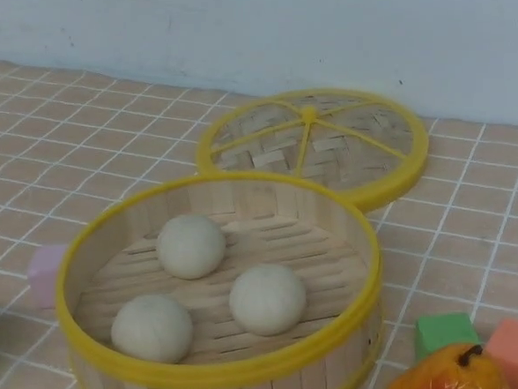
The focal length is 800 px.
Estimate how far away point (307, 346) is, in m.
0.465
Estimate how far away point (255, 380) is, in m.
0.457
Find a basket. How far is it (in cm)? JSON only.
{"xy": [254, 386], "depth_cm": 46.0}
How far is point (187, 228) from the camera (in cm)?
56.7
